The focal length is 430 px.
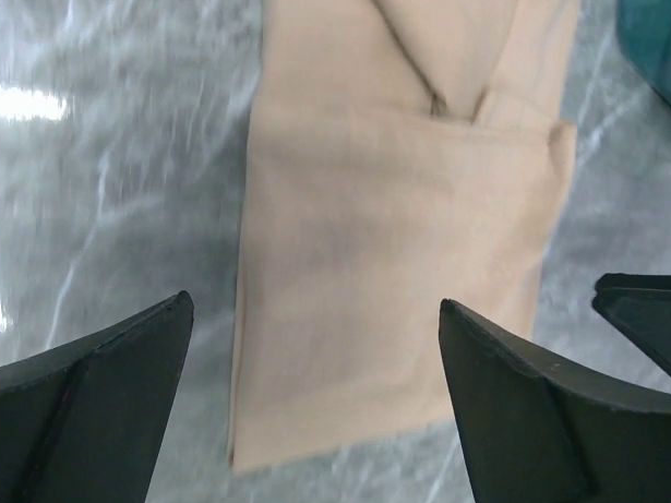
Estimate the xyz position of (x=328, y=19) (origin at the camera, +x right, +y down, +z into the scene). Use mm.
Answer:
(-3, -113, 207)

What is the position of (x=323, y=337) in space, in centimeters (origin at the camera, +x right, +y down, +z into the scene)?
(-0.7, 5.0, 24.6)

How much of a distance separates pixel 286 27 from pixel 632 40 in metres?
0.281

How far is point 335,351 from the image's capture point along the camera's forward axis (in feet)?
0.830

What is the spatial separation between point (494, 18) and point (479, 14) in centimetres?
1.3

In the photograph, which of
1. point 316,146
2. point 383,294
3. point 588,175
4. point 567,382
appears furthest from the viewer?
point 588,175

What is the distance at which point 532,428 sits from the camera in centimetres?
7.9

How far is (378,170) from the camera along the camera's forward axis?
23.9 centimetres

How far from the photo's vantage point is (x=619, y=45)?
0.323 meters

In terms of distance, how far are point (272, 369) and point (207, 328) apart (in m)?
0.045

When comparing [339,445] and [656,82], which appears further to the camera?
[656,82]

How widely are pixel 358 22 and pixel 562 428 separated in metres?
0.206

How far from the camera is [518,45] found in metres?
0.270

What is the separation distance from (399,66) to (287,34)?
66mm

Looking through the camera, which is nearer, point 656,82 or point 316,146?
point 316,146

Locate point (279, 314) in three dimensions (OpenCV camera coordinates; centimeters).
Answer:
(-3.0, 3.4, 22.9)

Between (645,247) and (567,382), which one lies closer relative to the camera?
(567,382)

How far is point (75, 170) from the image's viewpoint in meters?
0.169

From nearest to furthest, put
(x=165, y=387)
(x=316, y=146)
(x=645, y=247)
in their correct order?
(x=165, y=387), (x=316, y=146), (x=645, y=247)

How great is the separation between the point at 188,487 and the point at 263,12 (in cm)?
24.0

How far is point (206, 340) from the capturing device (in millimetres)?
212

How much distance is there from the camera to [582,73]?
309 mm

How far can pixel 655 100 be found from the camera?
0.363 metres
